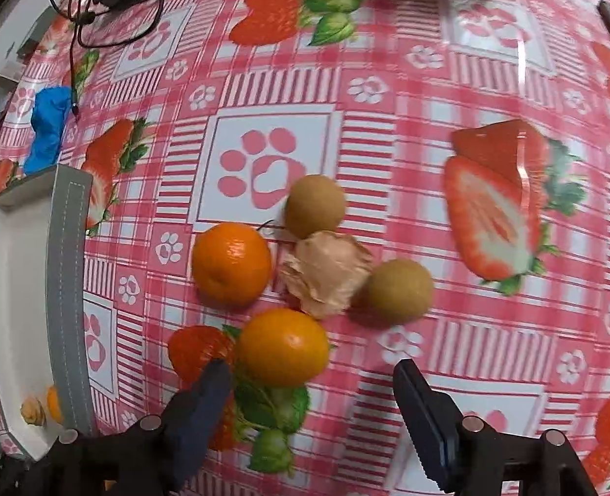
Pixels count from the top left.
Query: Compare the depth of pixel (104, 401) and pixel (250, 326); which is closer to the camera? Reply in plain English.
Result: From the camera's viewpoint, the closer of pixel (104, 401) and pixel (250, 326) is pixel (250, 326).
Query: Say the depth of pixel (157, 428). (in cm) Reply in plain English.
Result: From the viewpoint of this photo, pixel (157, 428) is 6.5 cm away.
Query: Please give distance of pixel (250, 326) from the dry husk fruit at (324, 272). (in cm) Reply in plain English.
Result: The distance separating pixel (250, 326) and the dry husk fruit at (324, 272) is roughly 3.4 cm.
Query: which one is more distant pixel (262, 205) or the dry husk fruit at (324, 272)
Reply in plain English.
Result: Between pixel (262, 205) and the dry husk fruit at (324, 272), the greater distance from the camera belongs to pixel (262, 205).
